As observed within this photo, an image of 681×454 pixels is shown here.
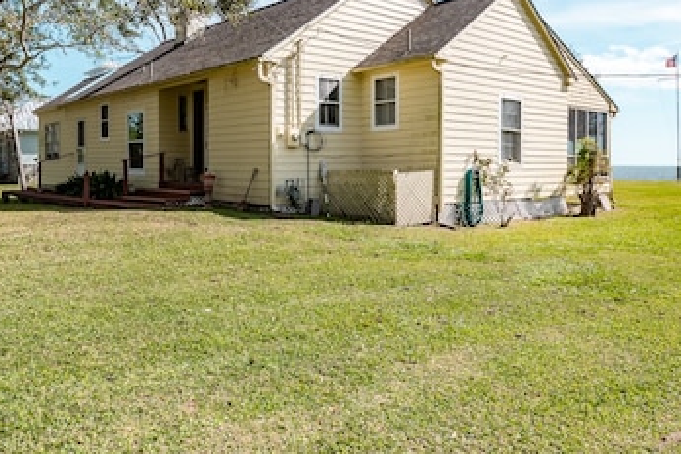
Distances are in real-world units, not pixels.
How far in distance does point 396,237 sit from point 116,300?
5.37 m

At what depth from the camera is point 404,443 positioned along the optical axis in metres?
3.20

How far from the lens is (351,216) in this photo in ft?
41.5

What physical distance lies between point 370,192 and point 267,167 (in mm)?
2336

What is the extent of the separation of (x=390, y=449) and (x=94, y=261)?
18.2 ft

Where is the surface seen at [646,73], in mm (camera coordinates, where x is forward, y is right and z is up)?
(31561, 15707, 8082)

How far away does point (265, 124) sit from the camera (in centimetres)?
1262

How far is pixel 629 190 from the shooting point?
24.9 metres

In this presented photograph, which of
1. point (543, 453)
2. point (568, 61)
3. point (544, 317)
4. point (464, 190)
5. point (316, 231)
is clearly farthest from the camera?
point (568, 61)

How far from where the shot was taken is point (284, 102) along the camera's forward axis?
12615 millimetres

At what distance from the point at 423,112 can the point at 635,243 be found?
4.75 m

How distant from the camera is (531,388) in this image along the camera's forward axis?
156 inches

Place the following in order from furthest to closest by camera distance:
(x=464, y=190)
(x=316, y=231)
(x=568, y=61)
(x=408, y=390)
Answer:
(x=568, y=61) → (x=464, y=190) → (x=316, y=231) → (x=408, y=390)

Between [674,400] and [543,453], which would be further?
[674,400]

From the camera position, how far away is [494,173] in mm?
13617

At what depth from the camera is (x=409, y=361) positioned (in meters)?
4.33

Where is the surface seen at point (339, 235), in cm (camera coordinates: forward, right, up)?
(996, -5, -11)

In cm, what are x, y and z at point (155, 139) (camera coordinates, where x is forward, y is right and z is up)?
(1618, -526, 248)

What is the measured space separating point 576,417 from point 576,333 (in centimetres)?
169

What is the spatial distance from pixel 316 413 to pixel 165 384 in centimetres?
100

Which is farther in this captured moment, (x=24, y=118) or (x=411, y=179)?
(x=24, y=118)

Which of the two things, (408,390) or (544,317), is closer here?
(408,390)

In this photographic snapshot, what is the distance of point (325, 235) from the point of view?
9.87 meters
